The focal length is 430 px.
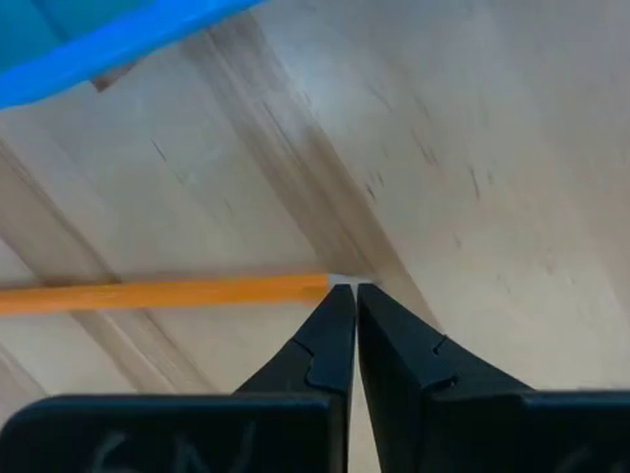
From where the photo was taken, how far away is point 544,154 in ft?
0.325

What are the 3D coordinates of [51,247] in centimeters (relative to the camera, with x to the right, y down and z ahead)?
(-7.7, 0.3, 12.6)

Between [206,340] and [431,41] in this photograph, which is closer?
[431,41]

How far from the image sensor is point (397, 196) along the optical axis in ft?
0.353

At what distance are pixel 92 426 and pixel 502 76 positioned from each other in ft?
0.323

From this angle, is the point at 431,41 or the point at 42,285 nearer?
the point at 431,41

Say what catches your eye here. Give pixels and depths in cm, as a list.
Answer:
- orange pencil [299, 288]: 12.0 cm

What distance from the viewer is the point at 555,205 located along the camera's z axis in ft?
0.339

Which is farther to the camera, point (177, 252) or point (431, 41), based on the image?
point (177, 252)

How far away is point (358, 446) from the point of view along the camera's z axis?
0.142 meters

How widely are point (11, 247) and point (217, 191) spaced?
6.9 cm

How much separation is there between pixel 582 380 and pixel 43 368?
6.74 inches

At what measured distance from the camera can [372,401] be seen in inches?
3.54

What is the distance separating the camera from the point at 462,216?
10.7 cm

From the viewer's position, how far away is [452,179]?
104mm

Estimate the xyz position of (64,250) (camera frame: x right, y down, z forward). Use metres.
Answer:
(-0.073, 0.004, 0.126)

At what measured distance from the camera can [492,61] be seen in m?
0.093

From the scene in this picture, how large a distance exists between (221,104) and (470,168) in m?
0.062
